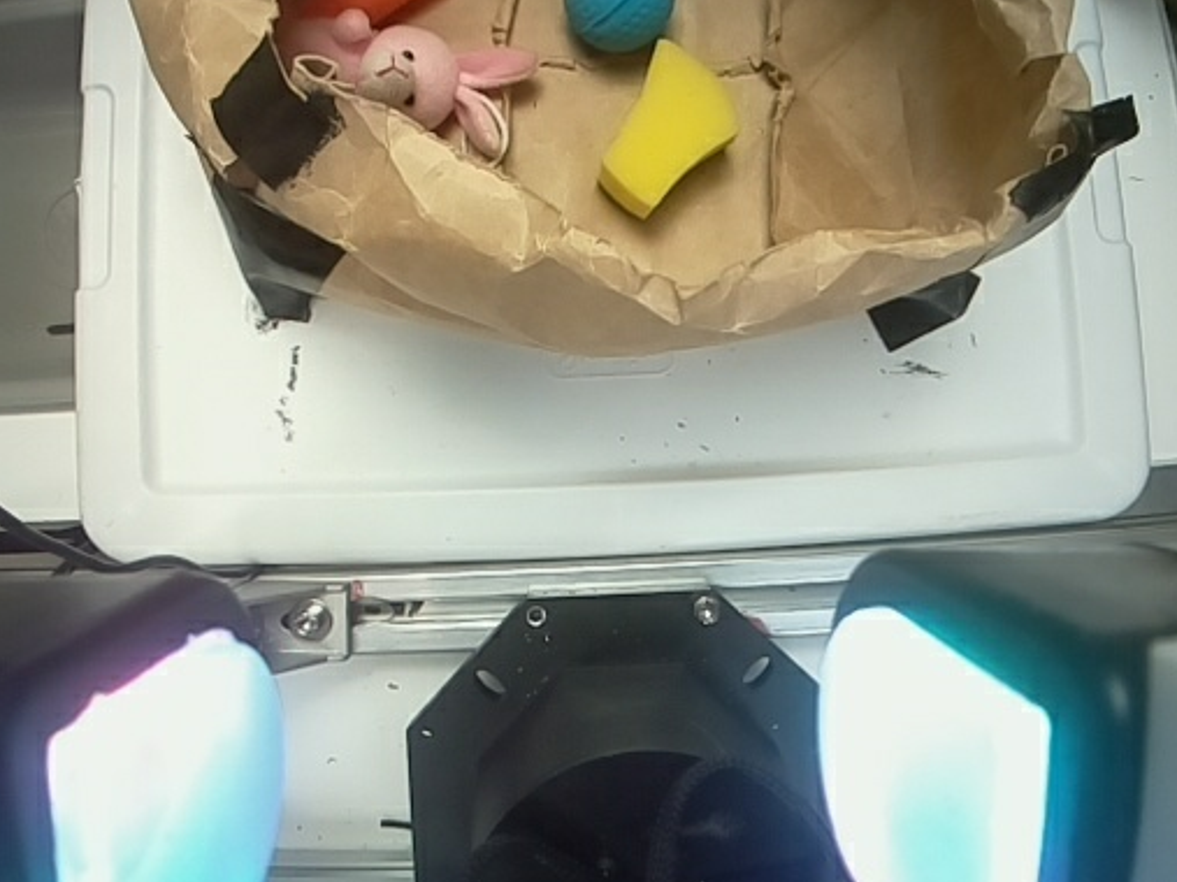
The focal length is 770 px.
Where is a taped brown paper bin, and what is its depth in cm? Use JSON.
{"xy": [878, 10], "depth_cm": 29.6}
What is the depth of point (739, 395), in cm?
29.1
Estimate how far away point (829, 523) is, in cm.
28.5
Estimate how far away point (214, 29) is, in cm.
18.8
